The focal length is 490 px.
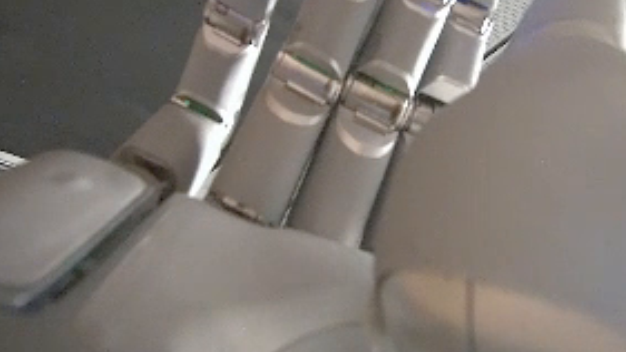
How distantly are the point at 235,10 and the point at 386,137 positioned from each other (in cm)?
4.6

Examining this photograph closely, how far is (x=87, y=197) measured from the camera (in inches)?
2.89

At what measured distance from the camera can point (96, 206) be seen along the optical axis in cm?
7.3

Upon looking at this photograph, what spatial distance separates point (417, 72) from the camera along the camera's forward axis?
0.111 metres

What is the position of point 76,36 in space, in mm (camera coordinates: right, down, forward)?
(-276, -155, 604)

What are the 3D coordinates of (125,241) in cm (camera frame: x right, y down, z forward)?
(-2.5, 0.8, 7.3)

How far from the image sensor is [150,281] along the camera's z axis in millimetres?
68

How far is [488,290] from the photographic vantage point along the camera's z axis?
5.2cm

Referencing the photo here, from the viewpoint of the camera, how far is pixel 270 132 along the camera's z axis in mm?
110

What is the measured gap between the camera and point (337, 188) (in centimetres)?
11.2

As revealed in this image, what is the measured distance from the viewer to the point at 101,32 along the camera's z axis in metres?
0.608

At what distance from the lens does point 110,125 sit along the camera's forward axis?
0.735 metres

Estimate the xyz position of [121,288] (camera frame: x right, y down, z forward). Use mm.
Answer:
(-23, 12, 66)
